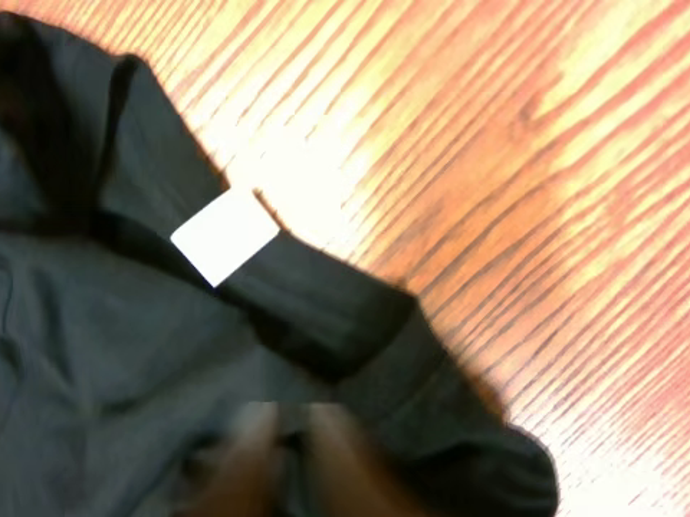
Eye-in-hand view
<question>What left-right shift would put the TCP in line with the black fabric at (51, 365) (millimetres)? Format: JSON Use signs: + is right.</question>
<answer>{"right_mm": -106}</answer>
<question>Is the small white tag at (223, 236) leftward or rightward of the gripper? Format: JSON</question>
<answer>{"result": "left"}</answer>
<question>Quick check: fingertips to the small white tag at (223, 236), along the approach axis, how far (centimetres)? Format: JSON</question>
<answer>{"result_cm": 11.2}</answer>
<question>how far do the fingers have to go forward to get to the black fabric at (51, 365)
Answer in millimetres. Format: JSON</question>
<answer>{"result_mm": 93}</answer>
